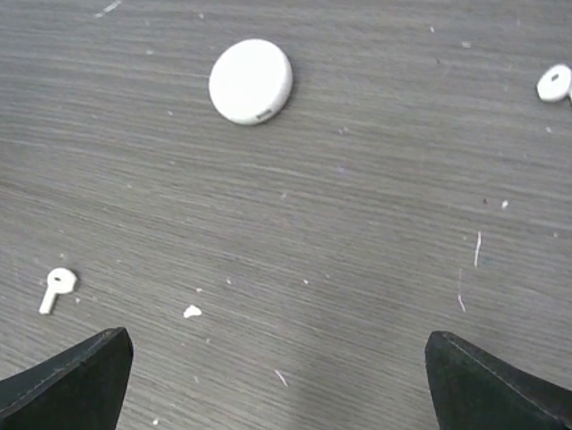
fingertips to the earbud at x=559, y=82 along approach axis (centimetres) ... 14.1
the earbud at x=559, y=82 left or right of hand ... right
